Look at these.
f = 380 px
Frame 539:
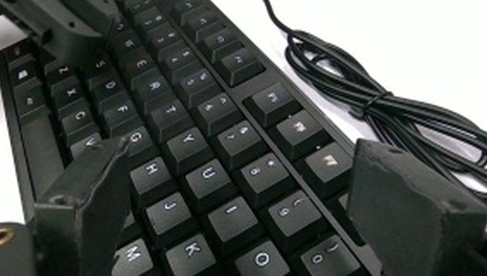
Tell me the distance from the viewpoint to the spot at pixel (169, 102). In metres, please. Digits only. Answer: 0.168
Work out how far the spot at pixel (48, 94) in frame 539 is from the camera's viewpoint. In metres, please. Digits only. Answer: 0.188
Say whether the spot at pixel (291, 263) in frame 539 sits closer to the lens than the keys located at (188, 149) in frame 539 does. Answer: Yes.
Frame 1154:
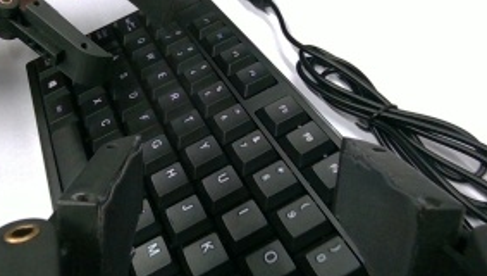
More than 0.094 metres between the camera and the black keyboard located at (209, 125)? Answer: Yes.
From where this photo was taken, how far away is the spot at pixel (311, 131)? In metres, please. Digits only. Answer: 0.164
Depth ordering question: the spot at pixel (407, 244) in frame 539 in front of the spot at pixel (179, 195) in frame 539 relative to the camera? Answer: Yes.
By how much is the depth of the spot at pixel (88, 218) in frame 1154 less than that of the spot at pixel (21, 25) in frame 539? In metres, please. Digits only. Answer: 0.091
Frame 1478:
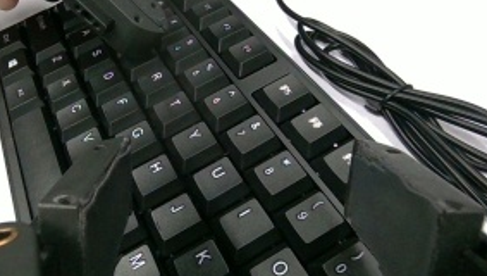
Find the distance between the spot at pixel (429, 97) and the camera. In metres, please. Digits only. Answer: 0.156
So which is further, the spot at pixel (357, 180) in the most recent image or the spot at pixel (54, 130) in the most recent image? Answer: spot at pixel (54, 130) in the most recent image
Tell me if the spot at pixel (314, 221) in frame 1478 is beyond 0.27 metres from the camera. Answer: No.
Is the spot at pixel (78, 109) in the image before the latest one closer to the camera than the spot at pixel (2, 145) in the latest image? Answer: No.
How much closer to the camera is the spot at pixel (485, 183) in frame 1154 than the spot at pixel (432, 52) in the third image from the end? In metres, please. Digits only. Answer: 0.041
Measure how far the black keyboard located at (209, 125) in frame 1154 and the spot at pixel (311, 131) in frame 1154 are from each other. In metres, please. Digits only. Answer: 0.050
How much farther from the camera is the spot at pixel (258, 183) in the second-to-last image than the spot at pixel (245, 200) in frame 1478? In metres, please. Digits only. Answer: 0.025
